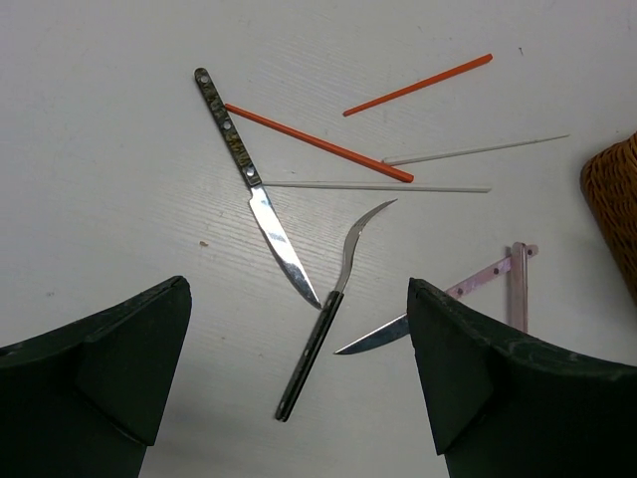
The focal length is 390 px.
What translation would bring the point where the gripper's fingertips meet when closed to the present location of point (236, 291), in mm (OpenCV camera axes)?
(-57, 24, 177)

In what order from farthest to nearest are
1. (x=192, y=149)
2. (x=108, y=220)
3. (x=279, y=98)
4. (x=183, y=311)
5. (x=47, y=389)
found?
(x=279, y=98) > (x=192, y=149) > (x=108, y=220) > (x=183, y=311) > (x=47, y=389)

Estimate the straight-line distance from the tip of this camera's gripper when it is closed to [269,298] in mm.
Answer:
188

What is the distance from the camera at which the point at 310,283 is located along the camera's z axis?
0.34 metres

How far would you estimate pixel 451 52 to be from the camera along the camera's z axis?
16.33 inches

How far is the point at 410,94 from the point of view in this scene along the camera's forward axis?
1.295 ft

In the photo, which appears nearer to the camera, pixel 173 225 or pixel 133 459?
pixel 133 459

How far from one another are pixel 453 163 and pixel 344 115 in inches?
4.77

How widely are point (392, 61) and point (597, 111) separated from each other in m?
0.26

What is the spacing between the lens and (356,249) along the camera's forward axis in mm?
356

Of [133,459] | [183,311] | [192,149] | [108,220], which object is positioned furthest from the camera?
[192,149]

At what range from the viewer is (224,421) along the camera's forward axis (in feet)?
1.02

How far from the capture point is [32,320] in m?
0.29

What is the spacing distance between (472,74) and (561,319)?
10.75 inches

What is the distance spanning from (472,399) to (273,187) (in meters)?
0.28

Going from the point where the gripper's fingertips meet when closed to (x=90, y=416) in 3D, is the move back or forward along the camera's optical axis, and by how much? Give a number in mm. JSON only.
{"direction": "back", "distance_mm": 66}

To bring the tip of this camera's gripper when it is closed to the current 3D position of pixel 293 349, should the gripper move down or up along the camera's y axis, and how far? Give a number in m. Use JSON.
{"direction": "down", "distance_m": 0.073}

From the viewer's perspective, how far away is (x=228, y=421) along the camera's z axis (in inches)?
12.23

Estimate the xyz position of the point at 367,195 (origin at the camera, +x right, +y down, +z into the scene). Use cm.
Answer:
(5.3, -4.4, 36.7)

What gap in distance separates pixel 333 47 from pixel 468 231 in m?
0.23

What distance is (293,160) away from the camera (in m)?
0.35

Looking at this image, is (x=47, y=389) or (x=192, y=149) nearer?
(x=47, y=389)

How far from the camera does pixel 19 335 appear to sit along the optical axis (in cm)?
28.7

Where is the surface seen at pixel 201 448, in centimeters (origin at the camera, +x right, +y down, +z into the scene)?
(-8.6, 16.1, 30.3)

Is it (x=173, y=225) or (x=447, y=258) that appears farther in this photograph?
(x=447, y=258)

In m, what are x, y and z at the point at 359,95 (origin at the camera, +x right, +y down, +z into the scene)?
(0.048, -0.144, 0.381)

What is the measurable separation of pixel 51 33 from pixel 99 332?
34.9 cm
